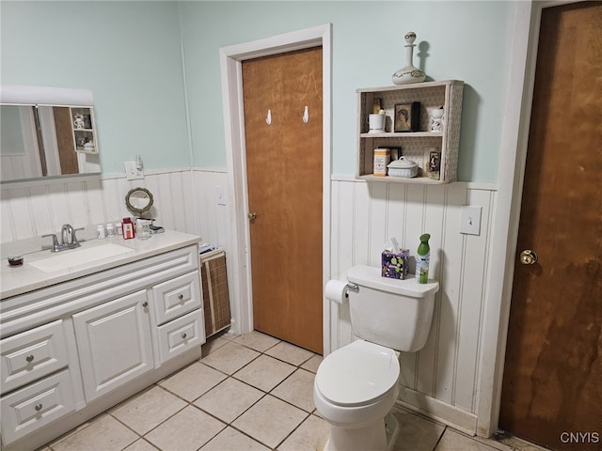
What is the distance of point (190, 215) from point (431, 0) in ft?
6.86

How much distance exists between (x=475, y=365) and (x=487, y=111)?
1178 mm

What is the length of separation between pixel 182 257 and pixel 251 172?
75 centimetres

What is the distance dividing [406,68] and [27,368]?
2.12m

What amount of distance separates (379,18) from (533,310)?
1.52 m

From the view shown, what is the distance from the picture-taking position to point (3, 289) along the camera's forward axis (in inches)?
63.2

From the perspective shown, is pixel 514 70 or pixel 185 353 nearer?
pixel 514 70

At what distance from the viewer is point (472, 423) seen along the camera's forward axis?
1.91 meters

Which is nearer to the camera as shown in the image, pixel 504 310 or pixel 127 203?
pixel 504 310

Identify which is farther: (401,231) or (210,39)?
(210,39)

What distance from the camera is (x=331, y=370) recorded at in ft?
5.58

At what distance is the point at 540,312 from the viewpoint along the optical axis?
67.9 inches

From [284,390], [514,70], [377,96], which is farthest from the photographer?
[284,390]

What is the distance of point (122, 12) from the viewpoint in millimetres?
2357

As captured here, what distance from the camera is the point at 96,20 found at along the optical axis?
7.37 feet

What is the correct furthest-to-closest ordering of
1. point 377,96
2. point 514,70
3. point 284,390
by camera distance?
point 284,390 > point 377,96 > point 514,70

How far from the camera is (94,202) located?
2.37 m

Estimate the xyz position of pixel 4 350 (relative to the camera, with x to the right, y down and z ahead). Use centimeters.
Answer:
(-124, 52, 162)

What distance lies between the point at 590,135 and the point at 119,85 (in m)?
2.48

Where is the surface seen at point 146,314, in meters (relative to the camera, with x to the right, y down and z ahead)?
(-0.86, 0.49, 2.16)

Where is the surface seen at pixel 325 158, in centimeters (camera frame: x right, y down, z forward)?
(14, -37, 215)

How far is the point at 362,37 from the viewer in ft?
6.24

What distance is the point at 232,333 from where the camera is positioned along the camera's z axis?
2.92 metres
